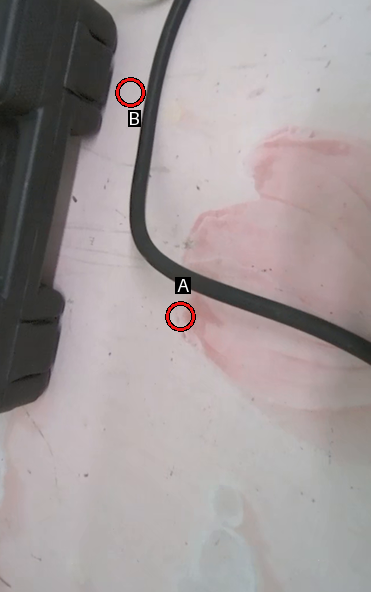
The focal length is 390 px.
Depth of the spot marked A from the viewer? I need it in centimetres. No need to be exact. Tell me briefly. Close to 19cm.
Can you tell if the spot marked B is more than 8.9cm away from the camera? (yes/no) Yes.
